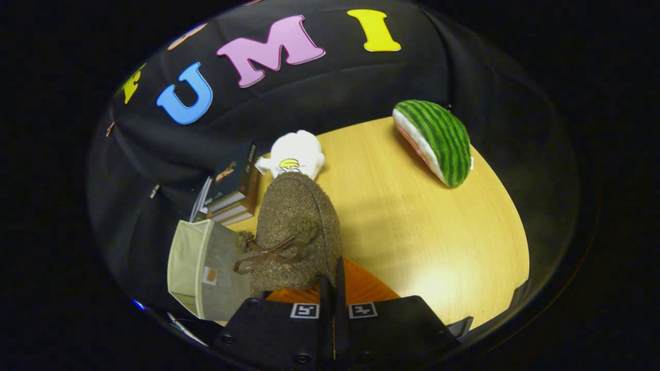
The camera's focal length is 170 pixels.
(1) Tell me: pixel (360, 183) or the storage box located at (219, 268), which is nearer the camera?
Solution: The storage box located at (219, 268)
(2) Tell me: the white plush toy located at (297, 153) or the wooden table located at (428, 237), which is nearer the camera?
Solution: The wooden table
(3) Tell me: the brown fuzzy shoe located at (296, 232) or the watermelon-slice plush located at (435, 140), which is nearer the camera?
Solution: The brown fuzzy shoe
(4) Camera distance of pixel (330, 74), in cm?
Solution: Approximately 49.2 centimeters
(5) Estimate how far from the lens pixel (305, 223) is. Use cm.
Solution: Approximately 12.5 centimeters
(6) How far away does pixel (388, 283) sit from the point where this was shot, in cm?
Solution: Approximately 24.7 centimeters
